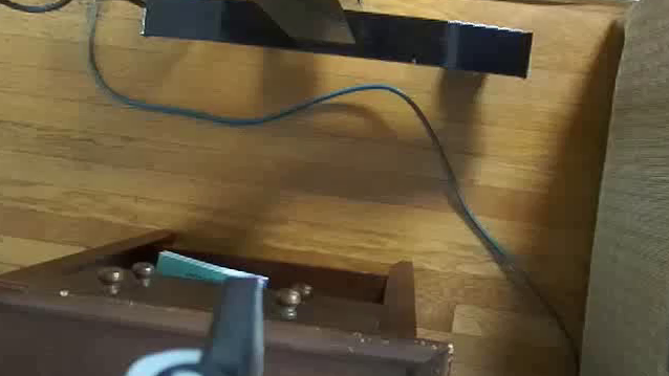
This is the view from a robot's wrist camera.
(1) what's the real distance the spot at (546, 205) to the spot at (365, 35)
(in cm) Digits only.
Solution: 42.7
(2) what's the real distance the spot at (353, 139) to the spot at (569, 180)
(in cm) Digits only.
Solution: 37.4
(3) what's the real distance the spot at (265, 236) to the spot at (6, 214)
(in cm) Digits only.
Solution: 49.2
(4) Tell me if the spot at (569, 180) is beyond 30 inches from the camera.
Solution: Yes.
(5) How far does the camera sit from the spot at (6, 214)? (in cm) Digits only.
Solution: 142.1
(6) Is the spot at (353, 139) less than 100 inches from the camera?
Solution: Yes.
